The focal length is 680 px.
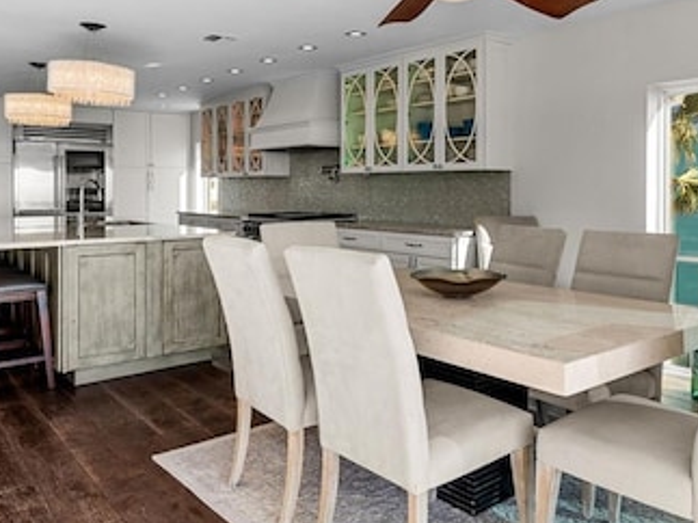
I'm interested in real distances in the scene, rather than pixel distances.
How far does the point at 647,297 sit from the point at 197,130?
7550mm

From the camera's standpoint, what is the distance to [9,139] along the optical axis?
28.0 ft

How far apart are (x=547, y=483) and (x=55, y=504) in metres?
1.81

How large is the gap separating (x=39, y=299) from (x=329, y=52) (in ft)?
9.43

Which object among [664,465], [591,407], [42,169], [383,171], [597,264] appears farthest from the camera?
[42,169]

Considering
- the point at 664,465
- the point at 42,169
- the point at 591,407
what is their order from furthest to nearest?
1. the point at 42,169
2. the point at 591,407
3. the point at 664,465

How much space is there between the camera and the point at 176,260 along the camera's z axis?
14.6ft

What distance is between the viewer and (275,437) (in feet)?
10.8

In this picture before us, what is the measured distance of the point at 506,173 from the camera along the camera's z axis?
4935mm

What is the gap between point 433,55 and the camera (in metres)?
5.10

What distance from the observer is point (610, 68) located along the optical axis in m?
4.18

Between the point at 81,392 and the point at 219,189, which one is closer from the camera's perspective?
the point at 81,392

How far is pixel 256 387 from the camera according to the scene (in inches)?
104

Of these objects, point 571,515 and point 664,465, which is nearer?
point 664,465

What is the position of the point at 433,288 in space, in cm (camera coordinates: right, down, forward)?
(33, 10, 257)

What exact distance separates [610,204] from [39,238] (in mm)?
3512

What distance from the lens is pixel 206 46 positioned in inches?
208

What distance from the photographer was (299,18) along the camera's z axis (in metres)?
4.39

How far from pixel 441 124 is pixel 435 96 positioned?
24 centimetres

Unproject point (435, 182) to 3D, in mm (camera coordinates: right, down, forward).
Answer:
(736, -671, 5579)

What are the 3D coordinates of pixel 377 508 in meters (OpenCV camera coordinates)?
(0.11, 0.89, 2.57)

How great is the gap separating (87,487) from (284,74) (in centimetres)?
463
